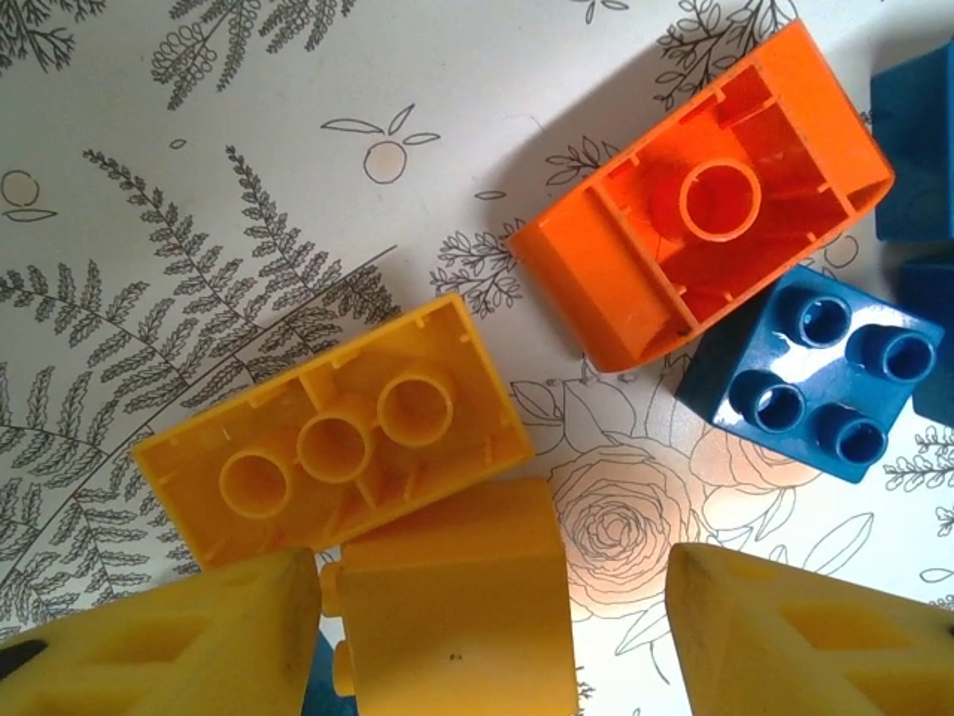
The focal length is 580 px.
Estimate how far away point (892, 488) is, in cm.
12.5
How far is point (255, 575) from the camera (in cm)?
8.1
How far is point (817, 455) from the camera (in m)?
0.104
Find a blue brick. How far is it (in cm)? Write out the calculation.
Location: (810, 372)
Opposite edges: (773, 449), (846, 286)
Apparent size = √((846 - 773)² + (449 - 286)²) = 179 px
True size ≈ 3.1 cm
Distance = focal length · true size / apparent size = 580 · 3.1 / 179 = 10.0 cm
